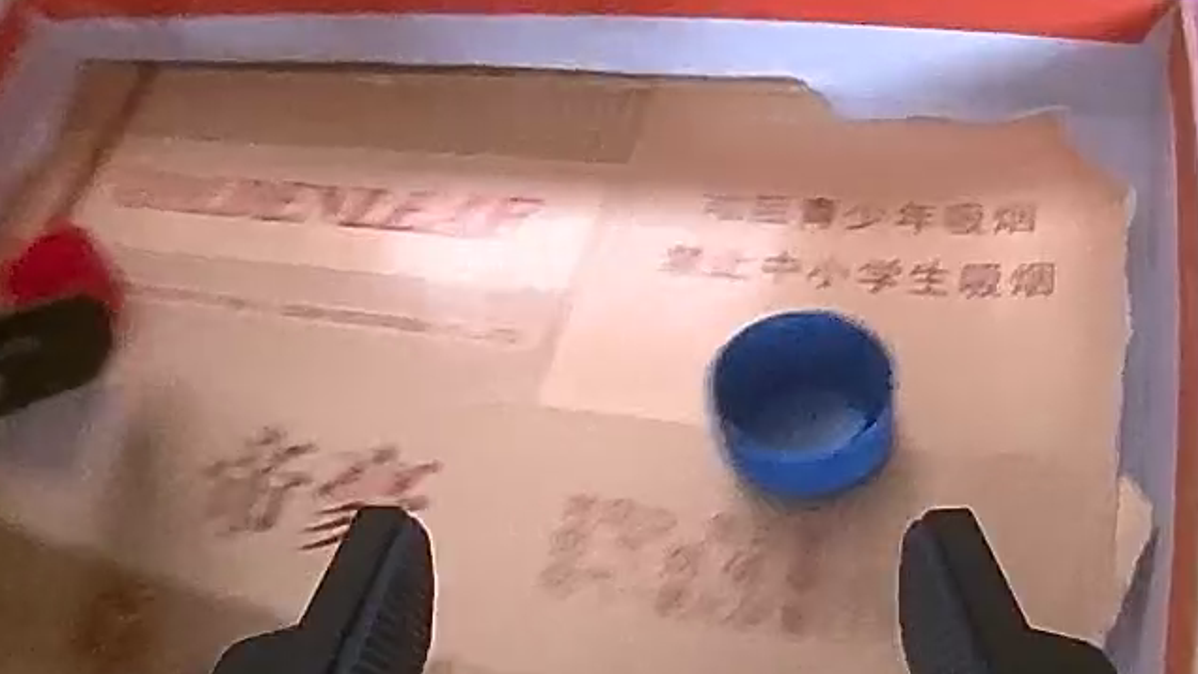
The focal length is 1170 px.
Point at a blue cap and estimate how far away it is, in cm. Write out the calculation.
Position in the image: (805, 385)
Edges: (802, 311), (802, 499)
Span in the image = 499 - 311 = 188 px
Actual span ≈ 3.1 cm
Distance from the camera = focal length * actual span / span in the image = 1170 * 3.1 / 188 = 19.3 cm
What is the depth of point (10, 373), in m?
0.189
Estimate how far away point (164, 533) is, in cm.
20.6
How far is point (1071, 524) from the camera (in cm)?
17.4
